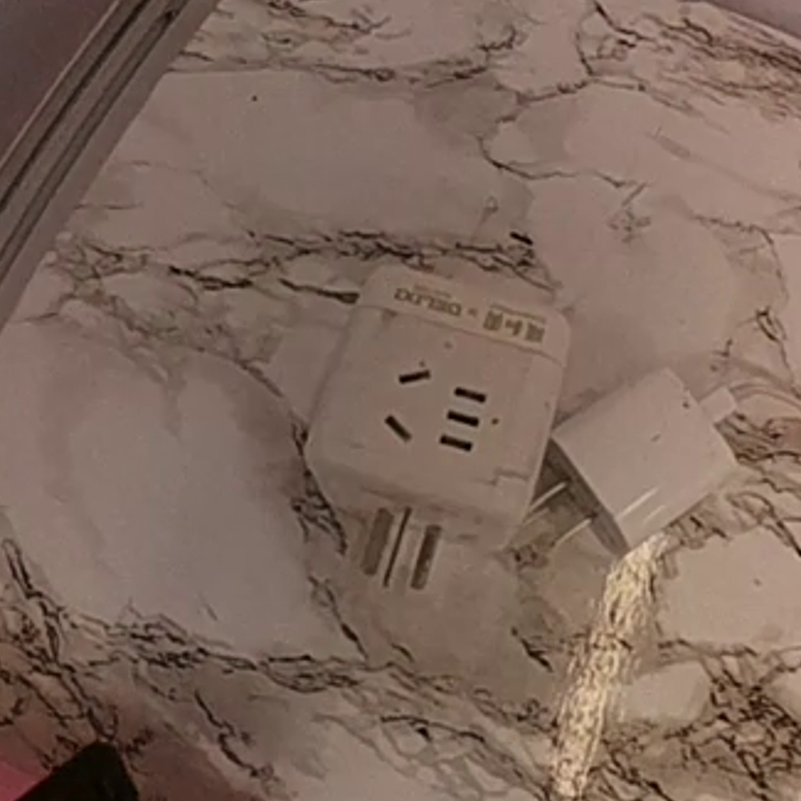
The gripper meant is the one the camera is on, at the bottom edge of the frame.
In this wrist-cam shot, is the white plug at (432, 415) on the left or the right side of the fingers? My answer: left.
How far does the hand need to go straight ahead to be even with the white plug at (432, 415)? I need it in cm. 11.5 cm from the fingertips.
